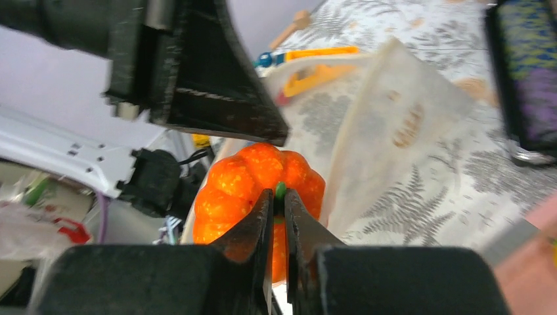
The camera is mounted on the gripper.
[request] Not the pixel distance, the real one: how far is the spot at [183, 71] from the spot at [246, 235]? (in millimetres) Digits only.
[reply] 106
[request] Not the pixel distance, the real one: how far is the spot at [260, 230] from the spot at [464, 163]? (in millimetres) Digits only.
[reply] 293
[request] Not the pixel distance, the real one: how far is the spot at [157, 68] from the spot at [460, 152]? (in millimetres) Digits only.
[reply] 310
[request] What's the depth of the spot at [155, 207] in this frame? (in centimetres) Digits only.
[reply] 39.6
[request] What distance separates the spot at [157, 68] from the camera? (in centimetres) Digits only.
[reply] 14.1
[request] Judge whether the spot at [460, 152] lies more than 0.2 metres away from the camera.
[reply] Yep.
